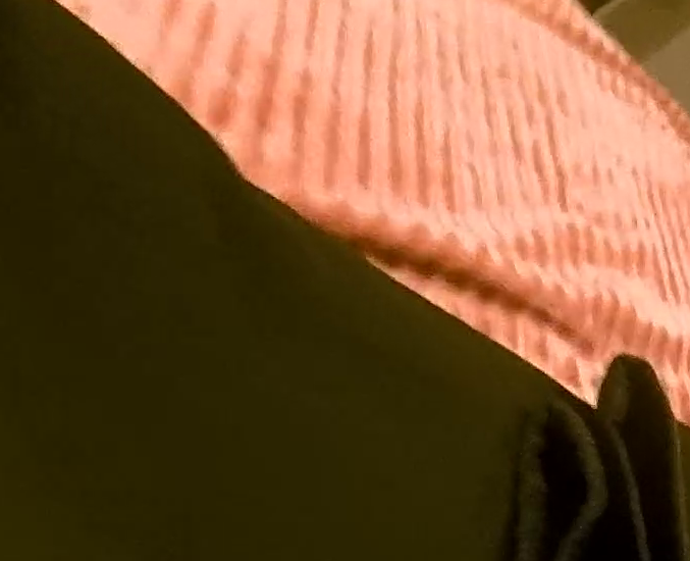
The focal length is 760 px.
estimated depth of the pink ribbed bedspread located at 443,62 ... 32 cm
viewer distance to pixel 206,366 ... 15 cm
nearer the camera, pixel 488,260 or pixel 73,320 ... pixel 73,320
